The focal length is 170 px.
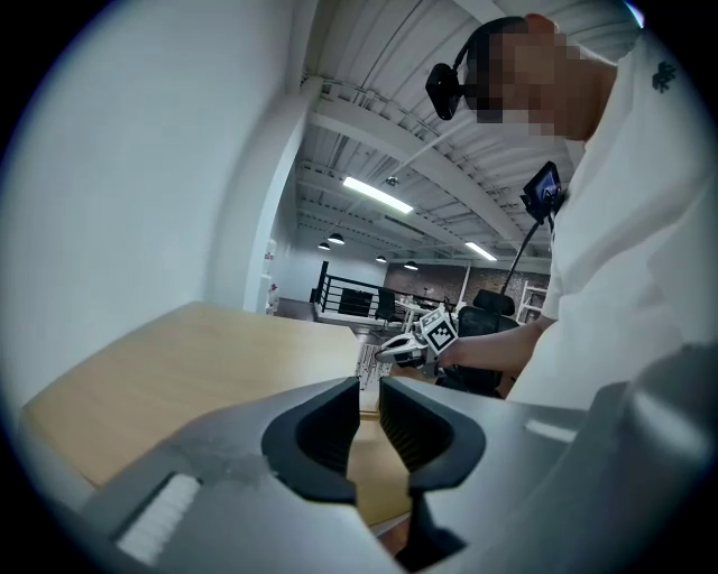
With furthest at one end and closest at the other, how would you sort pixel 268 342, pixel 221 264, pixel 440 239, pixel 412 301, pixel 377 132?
1. pixel 440 239
2. pixel 412 301
3. pixel 377 132
4. pixel 221 264
5. pixel 268 342

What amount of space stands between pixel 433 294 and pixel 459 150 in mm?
3310

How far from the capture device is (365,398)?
16.36 inches

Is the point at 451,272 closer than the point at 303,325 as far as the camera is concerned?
No

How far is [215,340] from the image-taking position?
51.8 centimetres

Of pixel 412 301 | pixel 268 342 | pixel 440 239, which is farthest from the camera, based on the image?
pixel 440 239

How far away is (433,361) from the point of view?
13.98 inches

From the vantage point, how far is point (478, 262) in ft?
13.05

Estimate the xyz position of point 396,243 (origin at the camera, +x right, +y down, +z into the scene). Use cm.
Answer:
(91.4, -124.1, 446.2)

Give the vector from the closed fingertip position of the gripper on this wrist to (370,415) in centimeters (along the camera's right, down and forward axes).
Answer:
(1.3, 28.2, 27.9)

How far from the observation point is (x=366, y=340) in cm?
293.8

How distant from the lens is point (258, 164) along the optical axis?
98.8cm

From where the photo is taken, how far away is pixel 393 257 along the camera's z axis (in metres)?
4.65

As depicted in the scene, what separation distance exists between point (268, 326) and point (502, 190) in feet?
10.79

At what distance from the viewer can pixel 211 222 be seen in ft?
2.62

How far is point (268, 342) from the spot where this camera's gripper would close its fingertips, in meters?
0.70

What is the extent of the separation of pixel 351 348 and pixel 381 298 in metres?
2.44

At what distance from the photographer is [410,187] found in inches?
106.39

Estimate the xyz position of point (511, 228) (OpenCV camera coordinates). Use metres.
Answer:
(2.769, -1.151, 2.475)

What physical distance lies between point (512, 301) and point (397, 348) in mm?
1263

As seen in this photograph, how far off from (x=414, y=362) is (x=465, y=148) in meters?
2.47

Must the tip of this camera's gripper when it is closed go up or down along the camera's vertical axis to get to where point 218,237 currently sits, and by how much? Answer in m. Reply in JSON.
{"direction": "up", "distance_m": 0.418}

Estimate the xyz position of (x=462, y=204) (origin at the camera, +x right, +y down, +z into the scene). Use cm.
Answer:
(184.2, -157.2, 267.8)

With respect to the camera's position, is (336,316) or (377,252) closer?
(336,316)

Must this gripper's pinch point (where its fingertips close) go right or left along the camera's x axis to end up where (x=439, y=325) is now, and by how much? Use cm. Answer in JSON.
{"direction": "right", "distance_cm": 16.2}

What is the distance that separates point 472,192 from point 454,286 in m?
2.56

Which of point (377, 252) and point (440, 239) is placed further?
point (377, 252)
